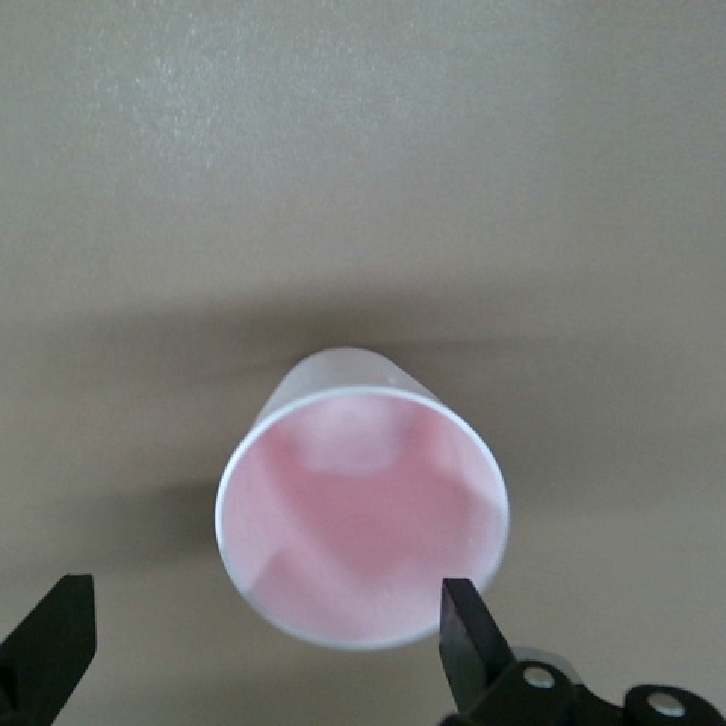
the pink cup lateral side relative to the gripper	right
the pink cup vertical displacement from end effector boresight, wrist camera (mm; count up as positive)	3
